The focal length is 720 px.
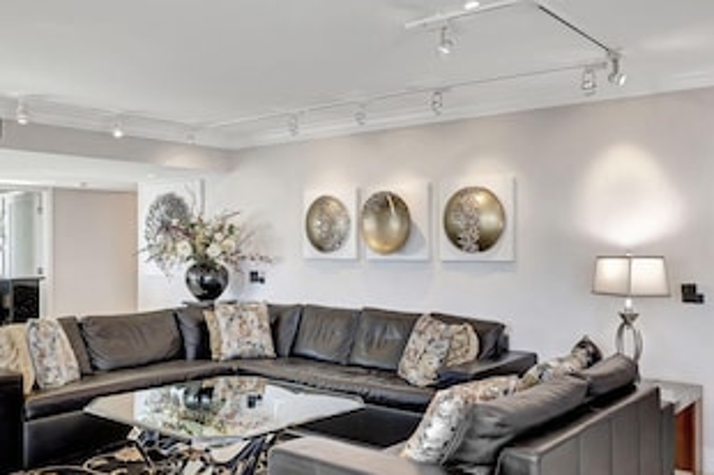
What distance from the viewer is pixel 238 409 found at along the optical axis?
399cm

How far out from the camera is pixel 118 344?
5428 mm

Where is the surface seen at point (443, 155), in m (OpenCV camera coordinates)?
(0.69, -0.66, 5.76)

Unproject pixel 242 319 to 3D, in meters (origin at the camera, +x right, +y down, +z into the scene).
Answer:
(-0.94, 0.66, 5.95)

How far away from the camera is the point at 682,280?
183 inches

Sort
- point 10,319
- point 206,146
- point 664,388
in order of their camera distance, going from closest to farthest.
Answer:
1. point 664,388
2. point 206,146
3. point 10,319

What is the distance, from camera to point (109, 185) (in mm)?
9029

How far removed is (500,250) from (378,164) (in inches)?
54.6

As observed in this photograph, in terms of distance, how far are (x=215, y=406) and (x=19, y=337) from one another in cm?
158

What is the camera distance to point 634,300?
15.9ft

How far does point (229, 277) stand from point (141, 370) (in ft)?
6.38

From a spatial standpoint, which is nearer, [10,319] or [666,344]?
[666,344]

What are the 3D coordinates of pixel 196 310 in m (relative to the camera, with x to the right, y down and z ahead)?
(-1.36, 0.61, 6.15)

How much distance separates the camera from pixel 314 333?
5915 mm

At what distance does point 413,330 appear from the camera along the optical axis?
5302 millimetres

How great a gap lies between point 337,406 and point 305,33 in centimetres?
204

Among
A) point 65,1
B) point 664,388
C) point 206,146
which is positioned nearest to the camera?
point 65,1

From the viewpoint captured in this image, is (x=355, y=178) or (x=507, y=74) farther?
(x=355, y=178)

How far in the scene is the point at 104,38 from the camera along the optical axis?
149 inches

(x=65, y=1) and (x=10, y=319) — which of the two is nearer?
(x=65, y=1)

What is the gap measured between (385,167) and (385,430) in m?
2.47

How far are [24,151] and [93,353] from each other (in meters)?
1.74

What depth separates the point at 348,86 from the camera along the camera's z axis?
5.04m
